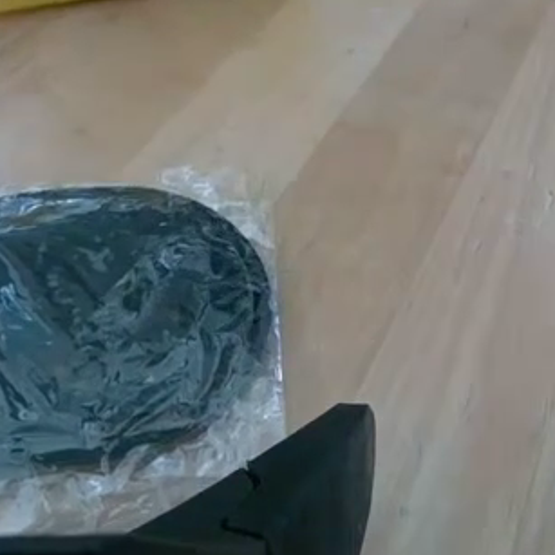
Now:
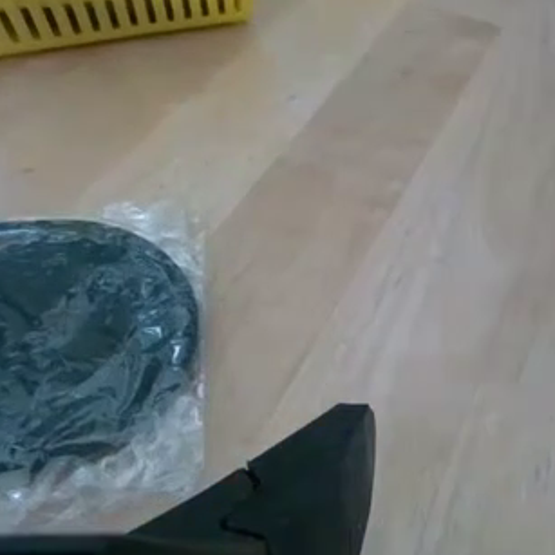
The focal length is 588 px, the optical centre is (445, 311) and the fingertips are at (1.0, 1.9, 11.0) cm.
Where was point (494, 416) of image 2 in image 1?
out of view
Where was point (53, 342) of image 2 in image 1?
[123, 321]
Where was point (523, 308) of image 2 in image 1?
out of view
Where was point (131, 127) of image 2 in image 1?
[180, 83]
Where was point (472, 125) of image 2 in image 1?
[542, 83]
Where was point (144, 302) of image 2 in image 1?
[214, 276]
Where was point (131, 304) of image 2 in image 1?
[201, 279]
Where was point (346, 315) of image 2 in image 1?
[424, 289]
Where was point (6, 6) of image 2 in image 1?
out of view
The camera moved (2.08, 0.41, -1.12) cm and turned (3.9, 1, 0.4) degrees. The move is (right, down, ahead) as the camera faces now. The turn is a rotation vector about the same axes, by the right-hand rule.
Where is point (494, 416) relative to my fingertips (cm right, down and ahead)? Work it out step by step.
Same point in image 1: out of view, so can't triangulate
Estimated depth ≈ 16.2 cm
Right of the camera = (x - centre x) × depth / focal length = (494 - 445) × 16.2 / 588 = 1.3 cm
Down from the camera = (y - centre y) × depth / focal length = (416 - 311) × 16.2 / 588 = 2.9 cm
From the fingertips = (right, down, depth) - fingertips = (1.3, 2.9, 16.2) - (1.0, 1.9, 11.0) = (0.3, 1.0, 5.2) cm
Between the fingers? no
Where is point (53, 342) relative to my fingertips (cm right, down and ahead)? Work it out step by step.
Same point in image 1: (123, 321)
Lens distortion: small
Without the rotation = (123, 321) rotated by (-3.9, -1, -0.4) degrees = (109, 364)
Disparity in x = 109 - 53 = 56 px
Pixels from centre = 109 - 445 = -336 px
Depth = (focal length × move right - pixels from centre × move ahead) / disparity = (588 × 2.08 - (-336) × (-1.12)) / 56 = (1223.04 - 376.32) / 56 = 846.72 / 56 = 15.1 cm
Right of the camera = (x - centre x) × depth / focal length = (53 - 445) × 15.1 / 588 = -10.1 cm
Down from the camera = (y - centre y) × depth / focal length = (342 - 311) × 15.1 / 588 = 0.8 cm
From the fingertips = (right, down, depth) - fingertips = (-10.1, 0.8, 15.1) - (1.0, 1.9, 11.0) = (-11.1, -1.1, 4.1) cm
Between the fingers? no
